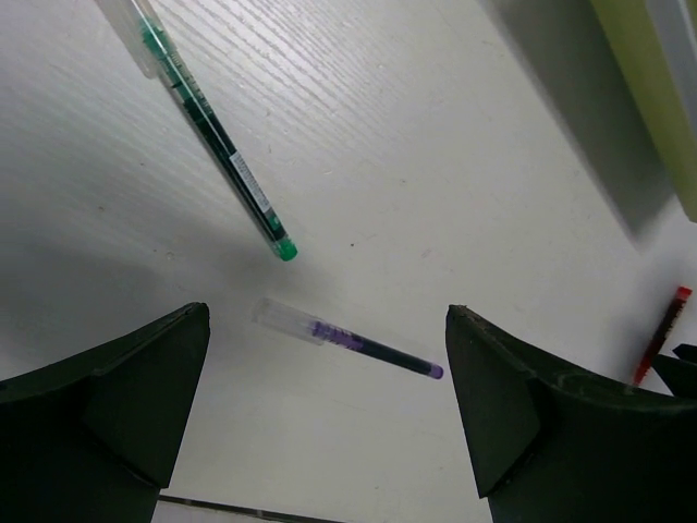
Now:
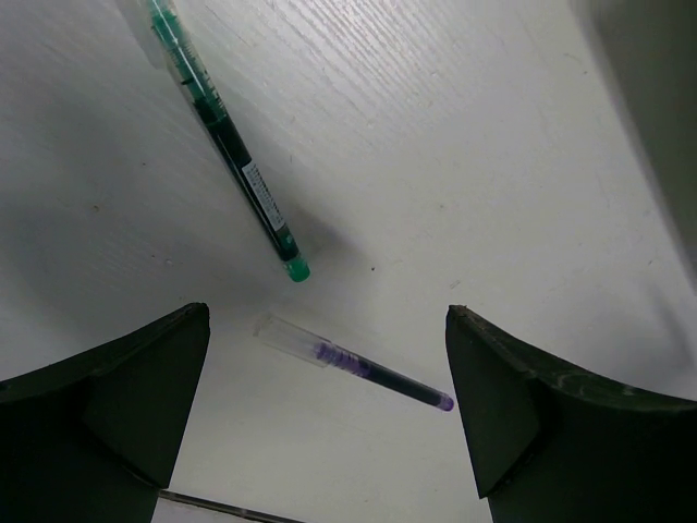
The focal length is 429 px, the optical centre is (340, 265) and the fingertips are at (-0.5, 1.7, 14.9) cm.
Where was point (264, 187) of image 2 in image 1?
[249, 174]
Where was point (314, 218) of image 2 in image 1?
[295, 201]
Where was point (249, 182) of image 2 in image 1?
[237, 169]
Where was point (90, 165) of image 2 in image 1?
[95, 169]
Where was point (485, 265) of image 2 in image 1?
[449, 232]
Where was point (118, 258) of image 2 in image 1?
[123, 255]
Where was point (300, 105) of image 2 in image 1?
[272, 101]
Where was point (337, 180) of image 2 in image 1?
[311, 164]
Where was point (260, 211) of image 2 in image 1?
[248, 196]
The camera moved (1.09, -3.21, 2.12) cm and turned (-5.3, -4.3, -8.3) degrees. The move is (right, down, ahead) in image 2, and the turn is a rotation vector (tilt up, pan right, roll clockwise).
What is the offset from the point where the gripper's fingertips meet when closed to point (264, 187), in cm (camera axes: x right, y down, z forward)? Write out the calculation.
Same point in image 1: (249, 174)
Lens distortion: small
Corrected for the turn = (249, 174) rotated by (5.3, 4.3, 8.3) degrees = (297, 123)
Parallax in y = 123 - 187 = -64 px
Pixels from centre = 123 - 265 = -142 px
Depth = (focal length * move down - pixels from centre * move ahead) / parallax = (429 * (-3.21) - (-142) * 2.12) / (-64) = (-1377.09 - (-301.04)) / (-64) = -1076.05 / (-64) = 16.8 cm
Right of the camera = (x - centre x) * depth / focal length = (264 - 340) * 16.8 / 429 = -3.0 cm
Down from the camera = (y - centre y) * depth / focal length = (187 - 265) * 16.8 / 429 = -3.1 cm
Offset = (right, down, depth) - fingertips = (-3.0, -3.1, 16.8) - (-0.5, 1.7, 14.9) = (-2.5, -4.8, 1.9) cm
Between the fingers? no
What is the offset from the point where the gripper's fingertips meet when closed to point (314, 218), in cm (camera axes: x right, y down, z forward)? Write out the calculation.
Same point in image 1: (295, 201)
Lens distortion: small
Corrected for the turn = (295, 201) rotated by (5.3, 4.3, 8.3) degrees = (339, 157)
Parallax in y = 157 - 218 = -61 px
Pixels from centre = 157 - 265 = -108 px
Depth = (focal length * move down - pixels from centre * move ahead) / parallax = (429 * (-3.21) - (-108) * 2.12) / (-61) = (-1377.09 - (-228.96)) / (-61) = -1148.13 / (-61) = 18.8 cm
Right of the camera = (x - centre x) * depth / focal length = (314 - 340) * 18.8 / 429 = -1.1 cm
Down from the camera = (y - centre y) * depth / focal length = (218 - 265) * 18.8 / 429 = -2.1 cm
Offset = (right, down, depth) - fingertips = (-1.1, -2.1, 18.8) - (-0.5, 1.7, 14.9) = (-0.6, -3.8, 3.9) cm
Between the fingers? no
